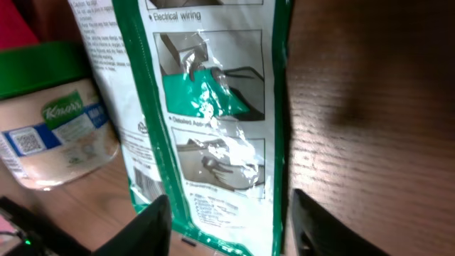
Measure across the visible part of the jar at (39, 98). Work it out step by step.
Actual size: about 8.1 cm
Opposite edges: (21, 48), (70, 180)
Size in the image = sqrt((70 - 21)^2 + (180 - 48)^2) = 141 px
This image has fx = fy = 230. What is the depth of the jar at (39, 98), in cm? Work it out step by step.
Distance = focal length * actual size / size in the image = 230 * 8.1 / 141 = 13.2 cm
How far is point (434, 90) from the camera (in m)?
0.082
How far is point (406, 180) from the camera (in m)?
0.100
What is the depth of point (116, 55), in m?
0.128
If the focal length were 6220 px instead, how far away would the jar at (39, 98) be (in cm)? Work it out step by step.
Distance = focal length * actual size / size in the image = 6220 * 8.1 / 141 = 357.3 cm
